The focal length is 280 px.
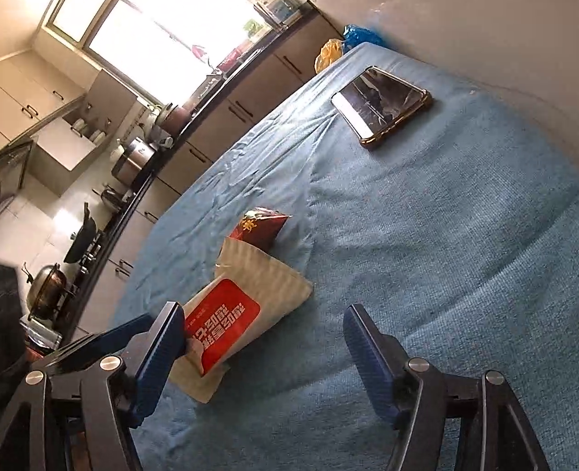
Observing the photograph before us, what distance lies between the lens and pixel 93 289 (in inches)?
39.97

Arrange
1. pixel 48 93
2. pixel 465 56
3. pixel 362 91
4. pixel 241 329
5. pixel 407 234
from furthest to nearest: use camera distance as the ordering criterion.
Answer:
pixel 48 93 → pixel 465 56 → pixel 362 91 → pixel 241 329 → pixel 407 234

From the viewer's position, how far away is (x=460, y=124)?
16.5cm

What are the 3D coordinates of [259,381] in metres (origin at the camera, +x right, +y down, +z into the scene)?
(-0.017, 0.094, 0.163)

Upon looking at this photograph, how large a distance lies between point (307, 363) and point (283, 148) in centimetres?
29.2

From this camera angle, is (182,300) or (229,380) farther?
(182,300)

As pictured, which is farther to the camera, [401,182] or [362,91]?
[362,91]

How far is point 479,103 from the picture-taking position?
159 millimetres

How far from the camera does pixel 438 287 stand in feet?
0.400

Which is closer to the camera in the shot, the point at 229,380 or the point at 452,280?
the point at 452,280

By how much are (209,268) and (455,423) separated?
28.9cm

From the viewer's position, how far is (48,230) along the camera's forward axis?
4.427ft

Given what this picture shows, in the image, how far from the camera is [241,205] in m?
0.357

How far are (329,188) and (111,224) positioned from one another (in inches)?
70.22

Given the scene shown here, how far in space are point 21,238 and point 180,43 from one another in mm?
1751

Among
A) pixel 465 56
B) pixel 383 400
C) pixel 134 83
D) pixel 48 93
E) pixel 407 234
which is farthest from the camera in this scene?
pixel 134 83

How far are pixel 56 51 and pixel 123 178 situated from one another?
1429 mm

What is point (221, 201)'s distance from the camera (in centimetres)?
42.3

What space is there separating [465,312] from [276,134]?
39.4 cm

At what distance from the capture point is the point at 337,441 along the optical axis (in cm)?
10.6

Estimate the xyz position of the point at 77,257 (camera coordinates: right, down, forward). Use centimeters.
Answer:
(-120.3, 12.8, 127.4)

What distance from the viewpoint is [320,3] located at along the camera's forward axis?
0.922m

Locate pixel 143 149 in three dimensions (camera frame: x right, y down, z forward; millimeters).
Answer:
(-980, -584, 1664)
